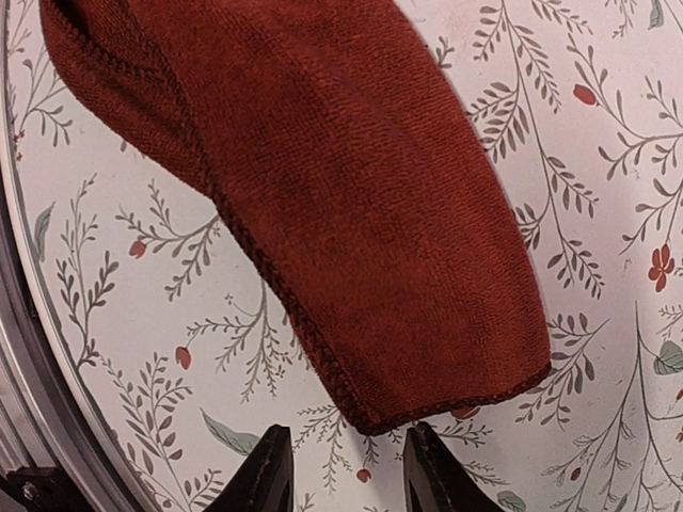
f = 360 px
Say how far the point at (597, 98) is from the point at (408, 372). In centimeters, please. 12.4 centimeters or so.
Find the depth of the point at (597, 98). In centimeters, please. About 10.7 centimeters.
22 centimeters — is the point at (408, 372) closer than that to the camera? Yes.
